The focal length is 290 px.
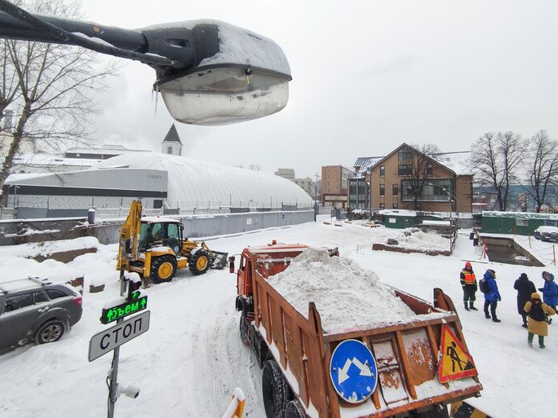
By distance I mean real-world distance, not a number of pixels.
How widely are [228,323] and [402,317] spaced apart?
529 centimetres

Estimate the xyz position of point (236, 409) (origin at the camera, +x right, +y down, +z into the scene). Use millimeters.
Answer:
(-464, 2196, 3156)

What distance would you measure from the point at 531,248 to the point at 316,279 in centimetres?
2439

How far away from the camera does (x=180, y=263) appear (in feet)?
39.9

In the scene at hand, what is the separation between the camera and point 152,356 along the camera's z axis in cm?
637

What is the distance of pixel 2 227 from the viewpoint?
13294 millimetres

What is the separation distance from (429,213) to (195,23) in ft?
149

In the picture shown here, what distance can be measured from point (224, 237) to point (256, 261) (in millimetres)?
18614

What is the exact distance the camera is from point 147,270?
10801 millimetres

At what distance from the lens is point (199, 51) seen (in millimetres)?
1576

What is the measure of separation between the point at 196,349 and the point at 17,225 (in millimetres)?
12624

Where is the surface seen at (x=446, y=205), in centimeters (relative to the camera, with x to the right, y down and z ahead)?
(2807, -54, 4672)

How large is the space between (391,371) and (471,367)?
3.76 ft

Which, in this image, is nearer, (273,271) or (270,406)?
(270,406)

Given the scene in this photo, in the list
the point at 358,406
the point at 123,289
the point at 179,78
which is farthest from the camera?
the point at 123,289

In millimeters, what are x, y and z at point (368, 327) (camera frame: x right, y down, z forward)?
(1056, 1404, 3332)

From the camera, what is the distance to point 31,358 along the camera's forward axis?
6.23 metres

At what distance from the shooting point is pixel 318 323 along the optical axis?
3.13 meters

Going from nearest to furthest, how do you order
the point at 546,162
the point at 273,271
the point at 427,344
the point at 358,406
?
the point at 358,406
the point at 427,344
the point at 273,271
the point at 546,162

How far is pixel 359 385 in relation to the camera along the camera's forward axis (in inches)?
121

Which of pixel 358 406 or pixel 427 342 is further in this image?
pixel 427 342

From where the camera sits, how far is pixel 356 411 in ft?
9.72

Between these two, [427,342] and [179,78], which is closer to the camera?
[179,78]
